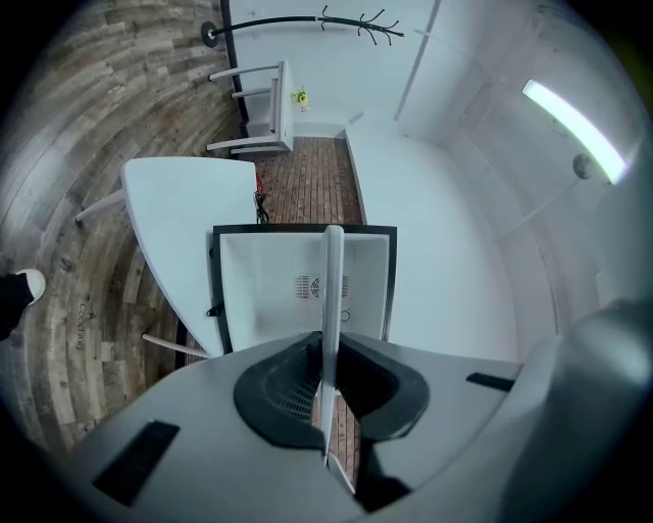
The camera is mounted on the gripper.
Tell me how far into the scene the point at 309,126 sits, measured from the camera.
about 166.0 centimetres
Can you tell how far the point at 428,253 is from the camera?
about 109.3 centimetres
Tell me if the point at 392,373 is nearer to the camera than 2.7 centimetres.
no
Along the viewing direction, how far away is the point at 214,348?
about 32.7 centimetres
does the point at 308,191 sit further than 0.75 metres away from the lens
yes
